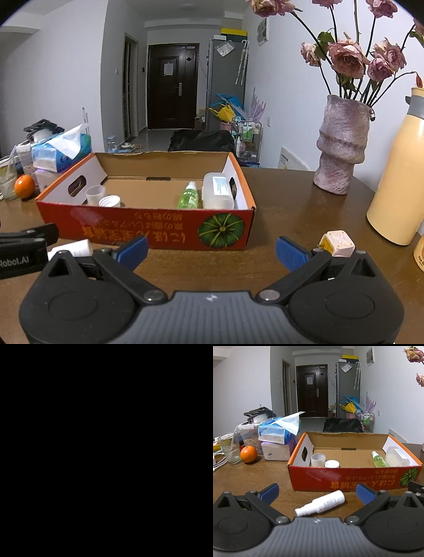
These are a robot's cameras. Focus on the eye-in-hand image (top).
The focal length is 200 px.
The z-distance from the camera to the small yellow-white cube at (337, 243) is 9.3 in.
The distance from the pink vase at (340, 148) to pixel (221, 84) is 104.7 in.
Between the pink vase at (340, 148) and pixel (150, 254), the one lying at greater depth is the pink vase at (340, 148).
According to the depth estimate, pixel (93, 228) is 9.4 in from the camera.
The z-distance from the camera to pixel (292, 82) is 46.8 in.
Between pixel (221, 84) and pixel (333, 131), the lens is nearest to pixel (333, 131).
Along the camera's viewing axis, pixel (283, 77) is 52.2 in out.
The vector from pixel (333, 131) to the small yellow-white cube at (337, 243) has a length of 11.2 in.
